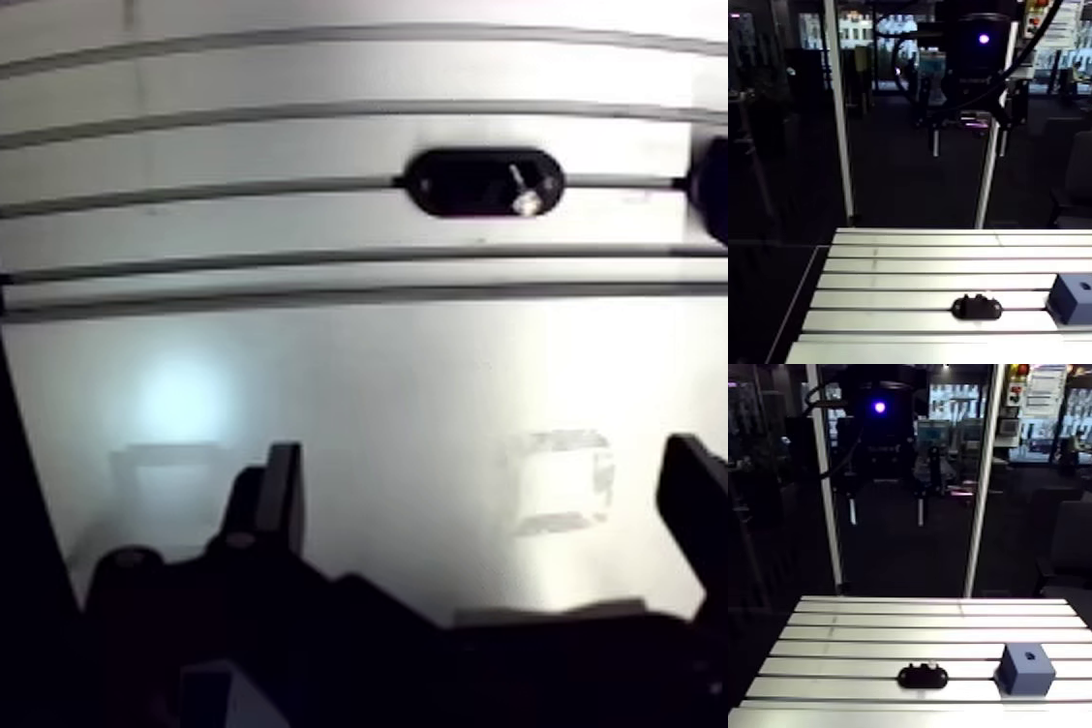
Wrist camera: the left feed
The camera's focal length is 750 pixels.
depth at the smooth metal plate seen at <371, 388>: 530 mm
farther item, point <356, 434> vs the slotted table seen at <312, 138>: Point <356, 434>
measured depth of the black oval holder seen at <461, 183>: 464 mm
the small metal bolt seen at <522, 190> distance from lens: 467 mm
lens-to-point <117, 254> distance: 490 mm
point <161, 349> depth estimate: 509 mm
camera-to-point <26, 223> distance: 477 mm
